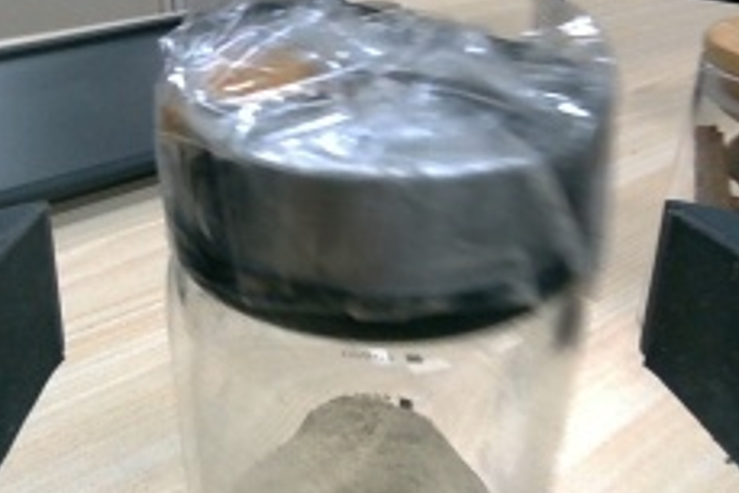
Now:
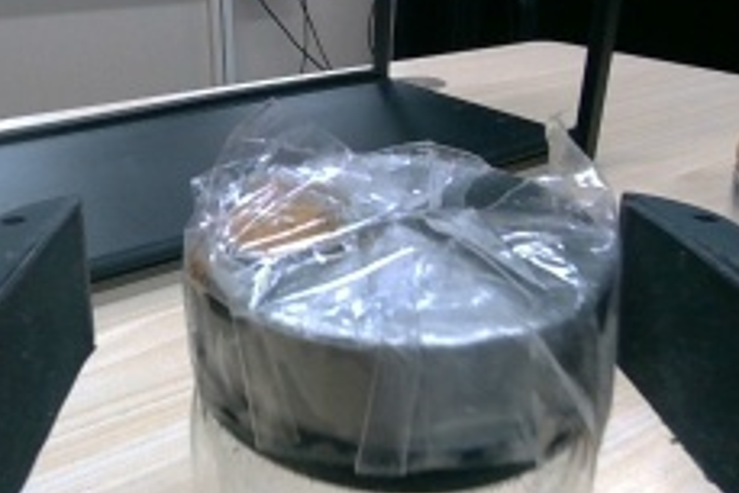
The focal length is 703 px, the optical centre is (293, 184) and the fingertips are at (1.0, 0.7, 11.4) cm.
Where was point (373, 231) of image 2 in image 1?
[358, 82]
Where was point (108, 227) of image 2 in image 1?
[62, 150]
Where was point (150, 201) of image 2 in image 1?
[105, 123]
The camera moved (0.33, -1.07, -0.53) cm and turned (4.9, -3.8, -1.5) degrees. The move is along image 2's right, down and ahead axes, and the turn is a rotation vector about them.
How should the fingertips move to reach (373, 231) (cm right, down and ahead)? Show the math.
Same point in image 1: (358, 82)
Lens distortion: small
Without the rotation = (358, 82) rotated by (-4.9, 3.8, 1.5) degrees = (407, 145)
Parallax in y = 145 − 231 = -86 px
Pixels from centre = 145 − 184 = -39 px
Depth = (focal length × move down − pixels from centre × move ahead) ÷ parallax = (703 × (-1.07) − (-39) × (-0.53)) ÷ (-86) = (-752.21 − 20.67) ÷ (-86) = -772.88 ÷ (-86) = 9.0 cm
Right of the camera = (x − centre x) × depth ÷ focal length = (373 − 293) × 9.0 ÷ 703 = 1.0 cm
Down from the camera = (y − centre y) × depth ÷ focal length = (231 − 184) × 9.0 ÷ 703 = 0.6 cm
Offset = (right, down, depth) − fingertips = (1.0, 0.6, 9.0) − (1.0, 0.7, 11.4) = (0.0, -0.1, -2.4) cm
If I closed now, would that point be between the fingertips? yes
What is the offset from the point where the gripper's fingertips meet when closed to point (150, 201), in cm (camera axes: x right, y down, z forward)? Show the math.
Same point in image 1: (105, 123)
Lens distortion: small
Without the rotation = (105, 123) rotated by (-4.9, 3.8, 1.5) degrees = (156, 180)
Parallax in y = 180 − 201 = -21 px
Pixels from centre = 180 − 184 = -4 px
Depth = (focal length × move down − pixels from centre × move ahead) ÷ parallax = (703 × (-1.07) − (-4) × (-0.53)) ÷ (-21) = (-752.21 − 2.12) ÷ (-21) = -754.33 ÷ (-21) = 35.9 cm
Right of the camera = (x − centre x) × depth ÷ focal length = (150 − 293) × 35.9 ÷ 703 = -7.3 cm
Down from the camera = (y − centre y) × depth ÷ focal length = (201 − 184) × 35.9 ÷ 703 = 0.9 cm
Offset = (right, down, depth) − fingertips = (-7.3, 0.9, 35.9) − (1.0, 0.7, 11.4) = (-8.3, 0.2, 24.5) cm
If I closed now, would that point be between the fingertips? no
